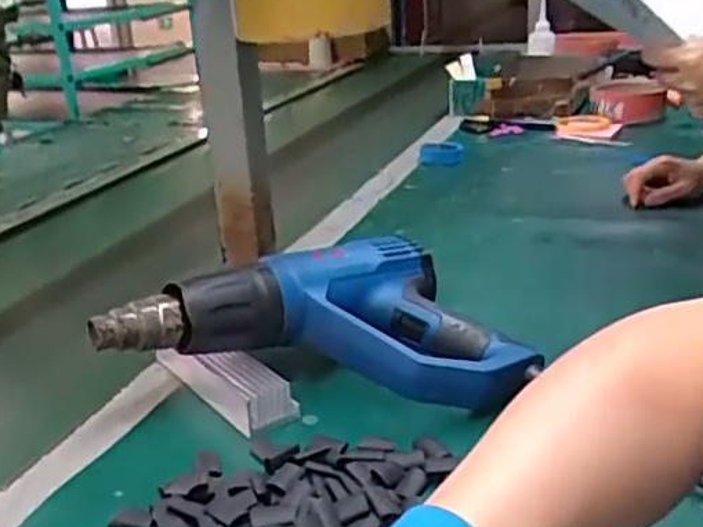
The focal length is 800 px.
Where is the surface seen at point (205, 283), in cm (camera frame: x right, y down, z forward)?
(-10.3, 1.4, 55.6)

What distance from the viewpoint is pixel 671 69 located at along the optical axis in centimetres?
66.4

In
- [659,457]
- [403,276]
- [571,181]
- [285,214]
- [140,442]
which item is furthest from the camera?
[285,214]

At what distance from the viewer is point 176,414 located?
0.59 metres

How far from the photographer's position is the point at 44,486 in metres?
0.50

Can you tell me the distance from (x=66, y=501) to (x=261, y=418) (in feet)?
0.45

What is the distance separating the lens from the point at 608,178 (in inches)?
43.12

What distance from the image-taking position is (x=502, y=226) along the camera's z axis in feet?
3.12

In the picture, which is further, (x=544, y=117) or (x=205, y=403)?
(x=544, y=117)

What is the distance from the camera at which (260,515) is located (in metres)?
0.45

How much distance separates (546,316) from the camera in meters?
0.76

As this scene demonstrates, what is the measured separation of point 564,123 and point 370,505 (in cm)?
110.0

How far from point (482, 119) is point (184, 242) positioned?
66.2cm

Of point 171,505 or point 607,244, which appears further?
point 607,244

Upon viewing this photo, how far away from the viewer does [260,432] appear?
0.55m

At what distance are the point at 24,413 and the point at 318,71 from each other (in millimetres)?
1779

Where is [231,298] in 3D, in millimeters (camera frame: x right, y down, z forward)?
(-85, 25, 560)

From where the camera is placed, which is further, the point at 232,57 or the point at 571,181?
the point at 571,181

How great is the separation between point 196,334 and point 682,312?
1.062 feet

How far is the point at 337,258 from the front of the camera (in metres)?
0.63

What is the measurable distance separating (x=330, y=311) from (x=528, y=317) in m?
0.26

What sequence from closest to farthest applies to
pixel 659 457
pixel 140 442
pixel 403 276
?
1. pixel 659 457
2. pixel 140 442
3. pixel 403 276

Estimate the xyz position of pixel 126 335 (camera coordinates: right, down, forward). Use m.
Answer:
(-0.153, 0.049, 0.535)
